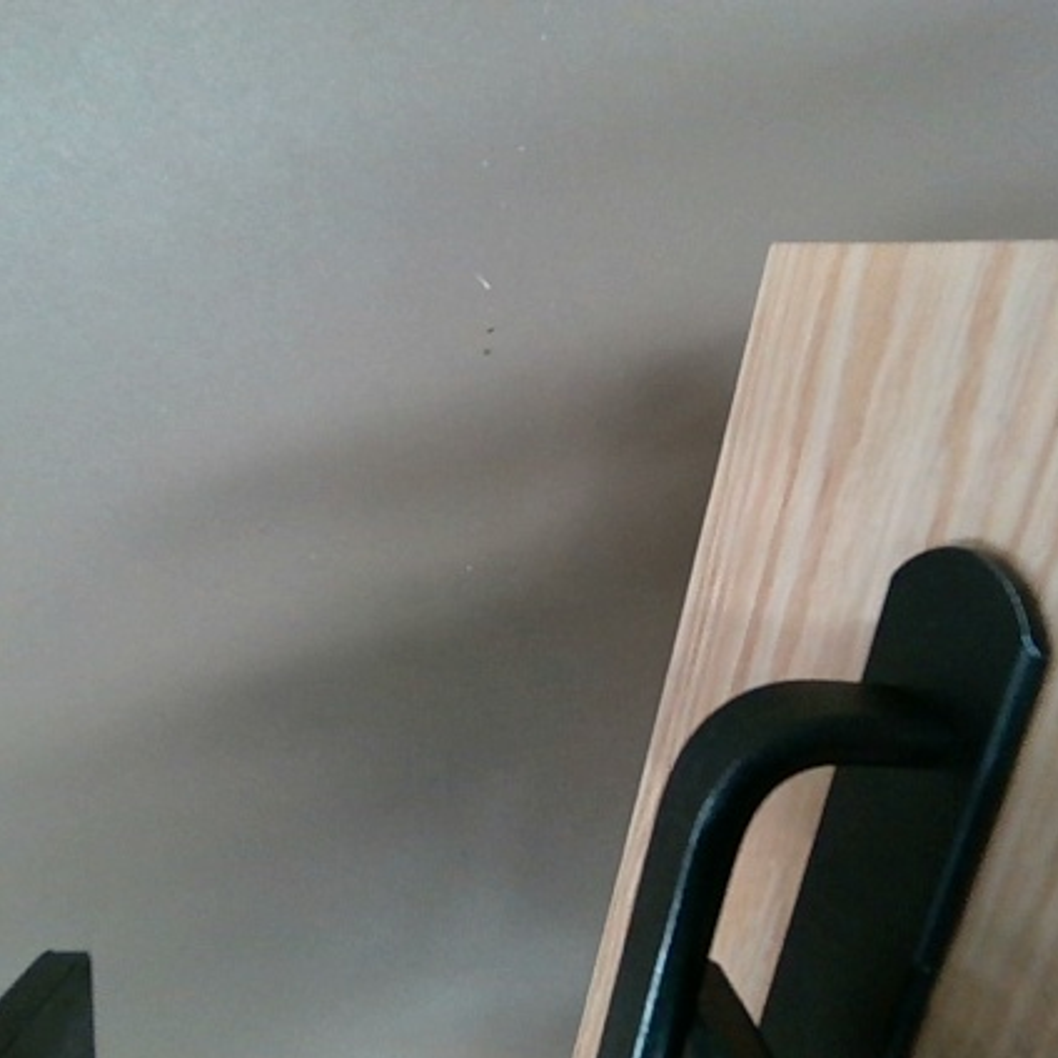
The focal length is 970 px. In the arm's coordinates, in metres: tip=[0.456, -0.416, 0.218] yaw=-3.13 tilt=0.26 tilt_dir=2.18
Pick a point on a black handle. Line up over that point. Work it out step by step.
Black handle: at (709, 877)
Where the gripper would land: (319, 542)
Offset right in the image ≈ 0.041 m
Offset up in the image ≈ 0.032 m, after correcting for the viewing angle (in raw pixels, the point is below the landing spot)
Image right, in the arm's axes = (cos(yaw), sin(yaw)) = (cos(-3.13), sin(-3.13)) = (-1.000, -0.012)
Image up, in the arm's axes = (-sin(yaw), cos(yaw)) = (0.012, -1.000)
Move = offset right * image right + offset up * image up = 0.041 * (-1.000, -0.012) + 0.032 * (0.012, -1.000) = (-0.041, -0.032) m
New position = tip + move = (0.456, -0.416) + (-0.041, -0.032) = (0.415, -0.448) m
Distance to move = sqrt((-0.041)^2 + (-0.032)^2) = 0.052 m
Lined up before the move (within 0.02 m)? 0.052 >= 0.02, so no
